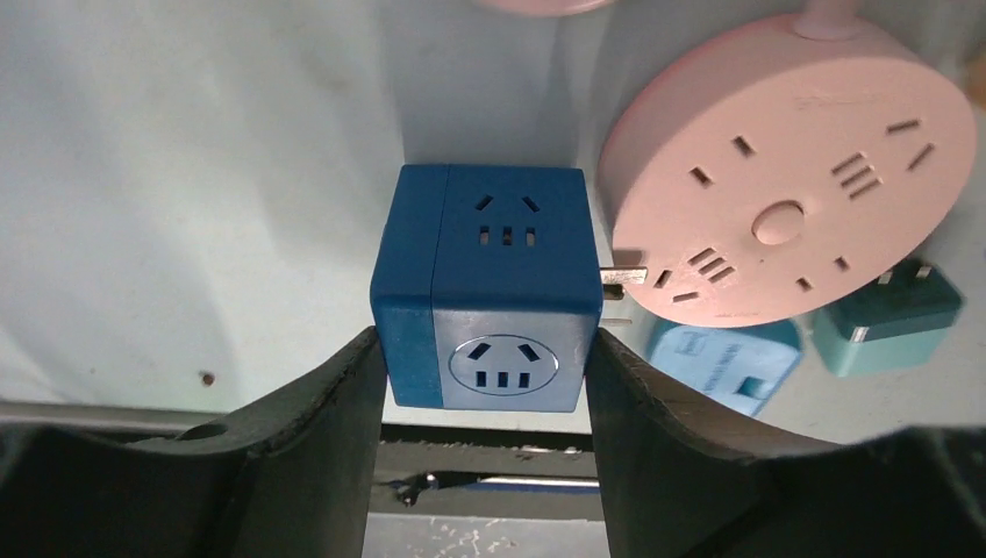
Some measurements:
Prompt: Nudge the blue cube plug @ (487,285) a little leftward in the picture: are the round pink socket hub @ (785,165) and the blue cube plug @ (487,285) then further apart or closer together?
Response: Further apart

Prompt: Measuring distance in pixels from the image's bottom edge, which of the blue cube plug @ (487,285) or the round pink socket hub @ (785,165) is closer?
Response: The blue cube plug

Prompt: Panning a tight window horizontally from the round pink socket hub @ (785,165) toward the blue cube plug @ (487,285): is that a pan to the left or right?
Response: Left

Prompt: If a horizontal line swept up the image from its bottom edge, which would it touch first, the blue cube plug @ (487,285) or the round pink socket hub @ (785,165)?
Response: The blue cube plug

